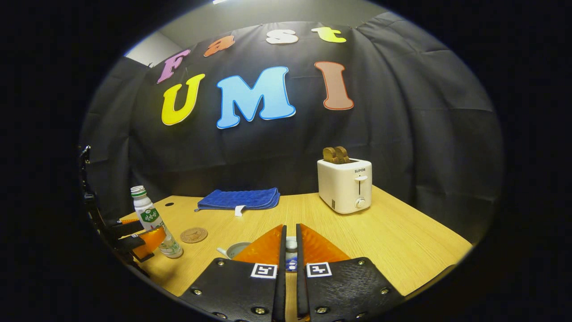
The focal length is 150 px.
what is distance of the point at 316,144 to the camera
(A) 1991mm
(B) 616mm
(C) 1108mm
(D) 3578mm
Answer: (B)
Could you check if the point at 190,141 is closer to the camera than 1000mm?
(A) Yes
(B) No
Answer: (A)
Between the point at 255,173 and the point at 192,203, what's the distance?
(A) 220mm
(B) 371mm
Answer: (B)
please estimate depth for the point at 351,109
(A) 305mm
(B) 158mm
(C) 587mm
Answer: (C)
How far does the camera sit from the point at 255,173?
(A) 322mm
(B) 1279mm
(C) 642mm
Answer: (C)
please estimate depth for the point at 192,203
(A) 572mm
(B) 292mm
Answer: (A)
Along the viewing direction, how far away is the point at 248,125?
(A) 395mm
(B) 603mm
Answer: (B)
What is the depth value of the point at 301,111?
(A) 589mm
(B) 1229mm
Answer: (A)
